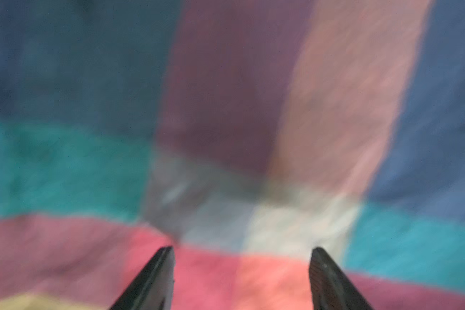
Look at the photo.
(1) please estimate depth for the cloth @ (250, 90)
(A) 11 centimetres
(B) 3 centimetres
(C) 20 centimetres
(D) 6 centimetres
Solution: (A)
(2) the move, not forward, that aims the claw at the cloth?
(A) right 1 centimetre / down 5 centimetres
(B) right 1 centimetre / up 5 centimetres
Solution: (B)
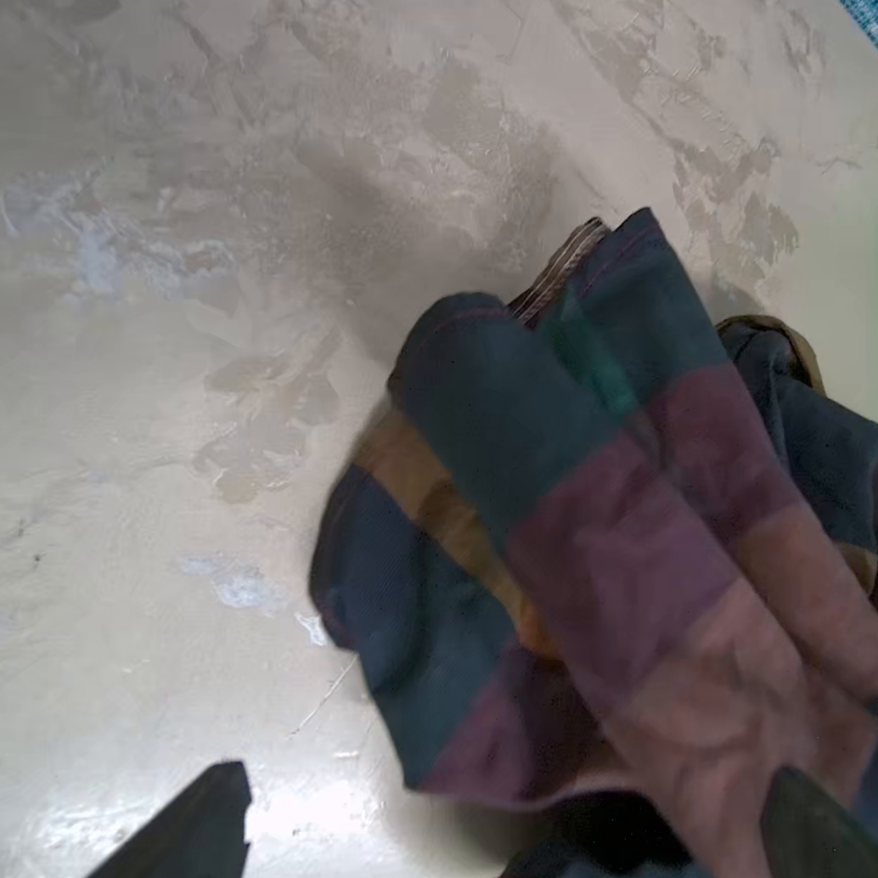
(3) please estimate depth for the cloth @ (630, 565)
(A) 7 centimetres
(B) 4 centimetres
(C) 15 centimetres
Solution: (C)
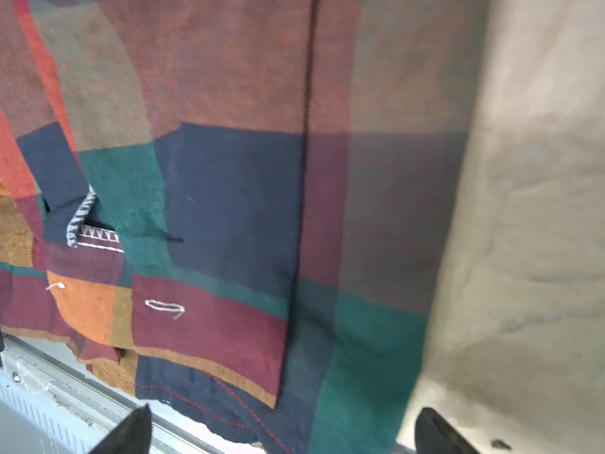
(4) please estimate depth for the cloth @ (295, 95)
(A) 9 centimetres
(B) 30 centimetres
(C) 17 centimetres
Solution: (A)
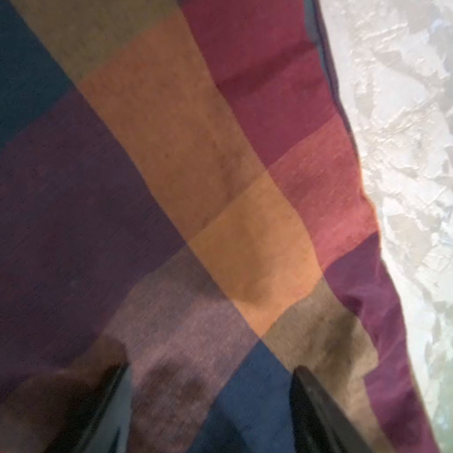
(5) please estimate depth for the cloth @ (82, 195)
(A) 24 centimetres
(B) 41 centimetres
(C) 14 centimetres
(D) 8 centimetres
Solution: (D)
